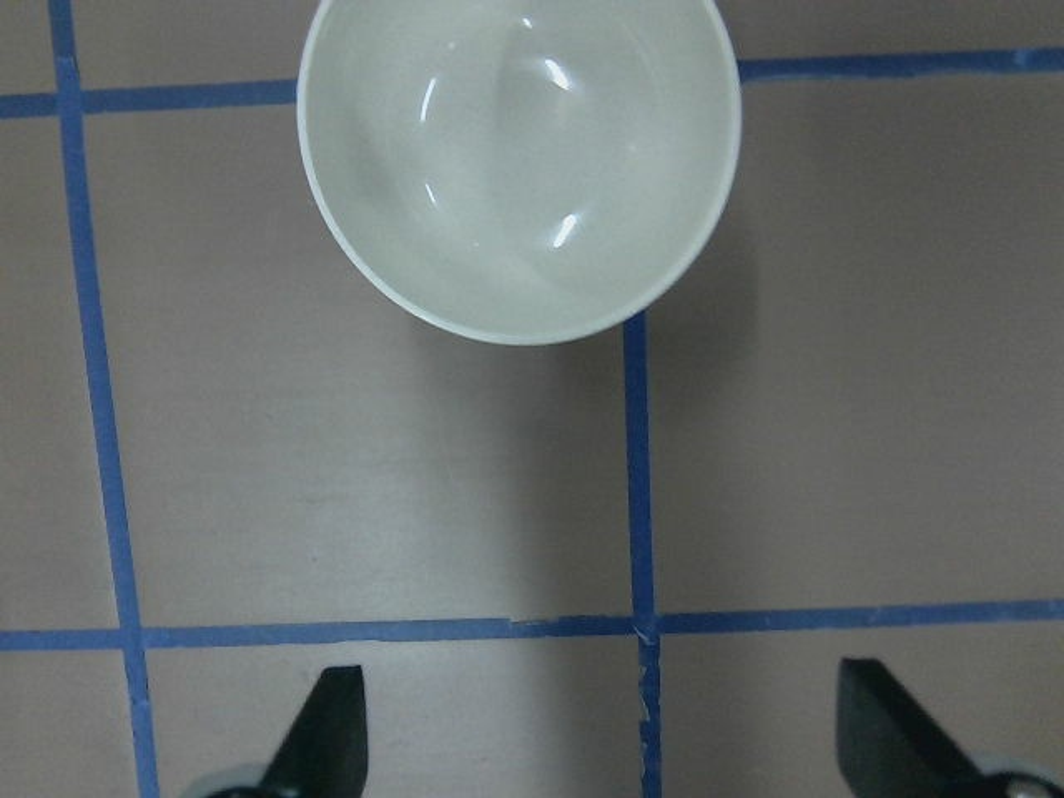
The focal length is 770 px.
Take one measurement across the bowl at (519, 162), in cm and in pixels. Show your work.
True size ≈ 14.4 cm
Edge pixels: (306, 172), (733, 172)
Apparent size = 733 - 306 = 427 px
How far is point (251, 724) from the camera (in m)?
0.365
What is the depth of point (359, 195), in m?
0.282
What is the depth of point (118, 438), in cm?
34.8
